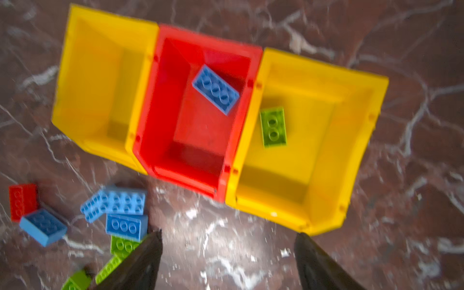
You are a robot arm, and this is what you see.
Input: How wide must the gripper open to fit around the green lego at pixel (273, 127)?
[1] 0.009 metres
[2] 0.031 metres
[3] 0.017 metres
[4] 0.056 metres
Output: [2] 0.031 metres
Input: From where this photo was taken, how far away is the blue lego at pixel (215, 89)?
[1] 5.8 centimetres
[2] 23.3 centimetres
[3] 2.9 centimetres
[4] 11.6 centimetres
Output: [2] 23.3 centimetres
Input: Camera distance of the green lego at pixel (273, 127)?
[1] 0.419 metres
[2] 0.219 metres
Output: [2] 0.219 metres
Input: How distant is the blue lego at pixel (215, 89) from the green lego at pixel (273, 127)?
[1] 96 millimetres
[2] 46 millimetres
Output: [1] 96 millimetres
